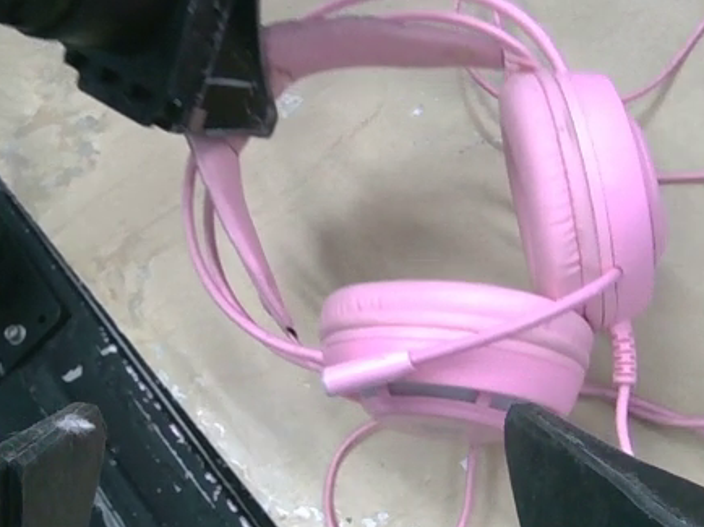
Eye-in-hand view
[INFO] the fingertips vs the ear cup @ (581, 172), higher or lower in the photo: Lower.
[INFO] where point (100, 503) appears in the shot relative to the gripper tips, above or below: Below.
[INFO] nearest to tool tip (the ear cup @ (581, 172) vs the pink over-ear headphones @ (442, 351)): The pink over-ear headphones.
